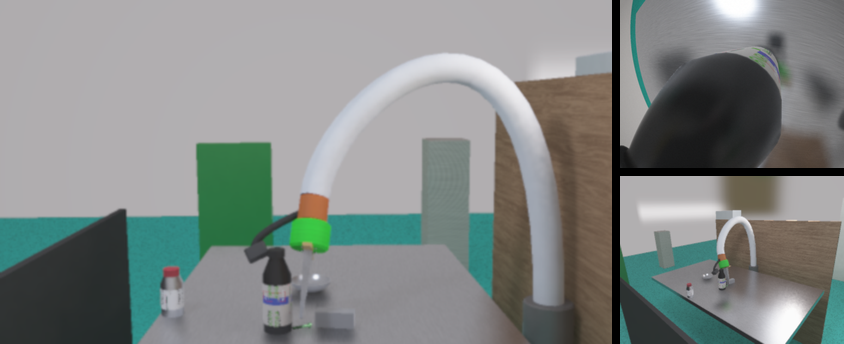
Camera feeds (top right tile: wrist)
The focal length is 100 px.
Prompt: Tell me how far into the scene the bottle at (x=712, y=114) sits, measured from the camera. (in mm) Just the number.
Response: 16

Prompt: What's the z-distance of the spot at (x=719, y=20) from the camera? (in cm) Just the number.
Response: 11.4

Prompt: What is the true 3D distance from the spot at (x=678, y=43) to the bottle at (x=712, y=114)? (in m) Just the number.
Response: 0.193

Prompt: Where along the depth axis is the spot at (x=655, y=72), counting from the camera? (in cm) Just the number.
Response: 24.8

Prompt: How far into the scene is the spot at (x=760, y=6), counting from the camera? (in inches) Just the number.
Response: 3.4

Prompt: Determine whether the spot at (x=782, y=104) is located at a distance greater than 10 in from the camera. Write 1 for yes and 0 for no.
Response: 0

